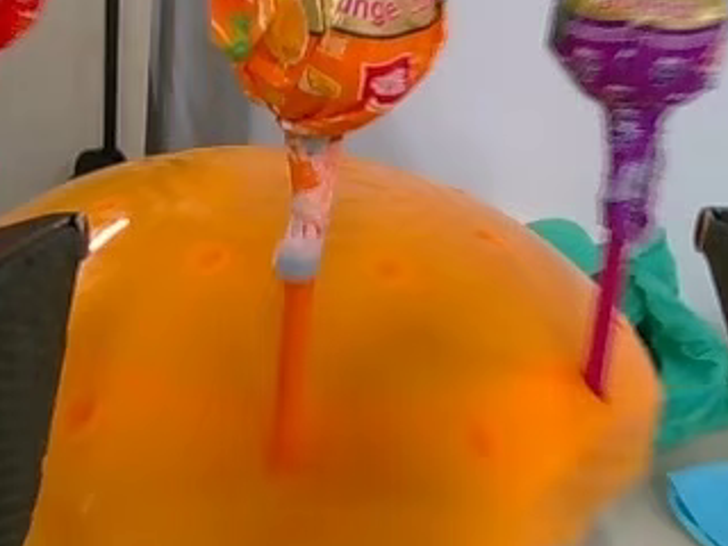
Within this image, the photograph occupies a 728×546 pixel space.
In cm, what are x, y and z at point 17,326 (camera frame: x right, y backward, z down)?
(-3.1, -8.0, 0.5)

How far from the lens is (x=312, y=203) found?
0.461 ft

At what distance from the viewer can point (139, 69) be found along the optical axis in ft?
3.895

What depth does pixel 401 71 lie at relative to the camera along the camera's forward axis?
12.5 cm

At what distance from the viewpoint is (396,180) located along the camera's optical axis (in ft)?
0.667

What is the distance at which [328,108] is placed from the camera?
126mm

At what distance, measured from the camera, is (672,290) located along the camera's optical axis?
598mm

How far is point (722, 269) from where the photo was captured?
100mm

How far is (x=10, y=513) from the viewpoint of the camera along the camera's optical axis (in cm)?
7.8

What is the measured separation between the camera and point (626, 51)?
148 millimetres
